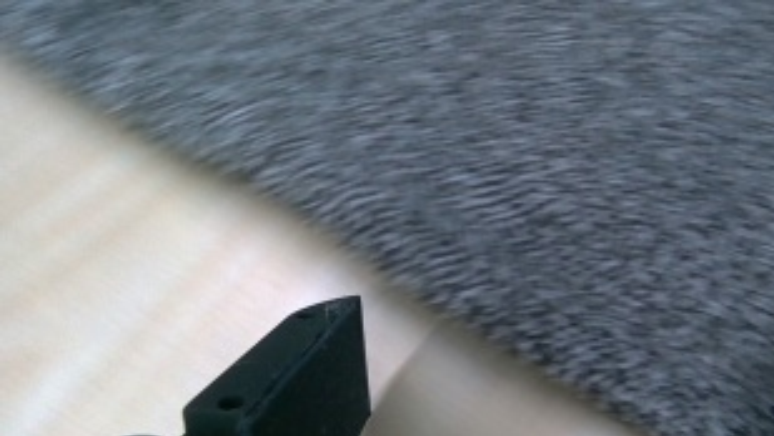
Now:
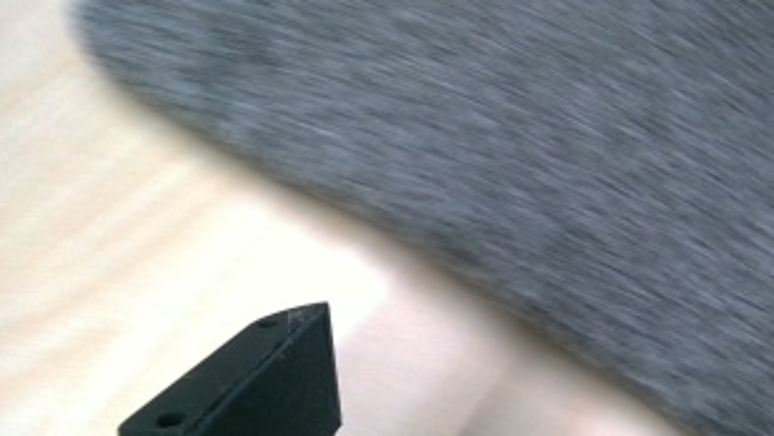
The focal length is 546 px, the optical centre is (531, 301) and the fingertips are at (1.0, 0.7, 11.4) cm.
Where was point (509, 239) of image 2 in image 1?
[456, 235]
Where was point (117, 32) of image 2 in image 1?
out of view
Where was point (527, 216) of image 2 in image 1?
[478, 205]
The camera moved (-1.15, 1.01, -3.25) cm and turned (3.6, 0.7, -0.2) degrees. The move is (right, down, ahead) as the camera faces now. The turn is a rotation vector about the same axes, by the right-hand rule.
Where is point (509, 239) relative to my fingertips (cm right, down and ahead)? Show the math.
Match in image 1: (456, 235)
Lens distortion: small
Without the rotation = (456, 235) rotated by (-3.6, -0.7, 0.2) degrees = (450, 269)
Parallax in x = 450 - 509 = -59 px
Pixels from centre = 450 - 531 = -81 px
Depth = (focal length · move right - pixels from centre · move ahead) / parallax = (546 · (-1.15) - (-81) · (-3.25)) / (-59) = (-627.9 - 263.25) / (-59) = -891.15 / (-59) = 15.1 cm
Right of the camera = (x - centre x) · depth / focal length = (509 - 531) · 15.1 / 546 = -0.6 cm
Down from the camera = (y - centre y) · depth / focal length = (239 - 301) · 15.1 / 546 = -1.7 cm
From the fingertips = (right, down, depth) - fingertips = (-0.6, -1.7, 15.1) - (1.0, 0.7, 11.4) = (-1.6, -2.4, 3.7) cm
Between the fingers? no
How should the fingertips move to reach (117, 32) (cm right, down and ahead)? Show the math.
Match in image 1: out of view, so can't triangulate
Depth by eye ≈ 18.1 cm
Right of the camera ≈ -13.9 cm
Down from the camera ≈ -9.0 cm
From the fingertips = (right, down, depth) - fingertips = (-13.9, -9.0, 18.1) - (1.0, 0.7, 11.4) = (-14.9, -9.7, 6.7) cm
Between the fingers? no
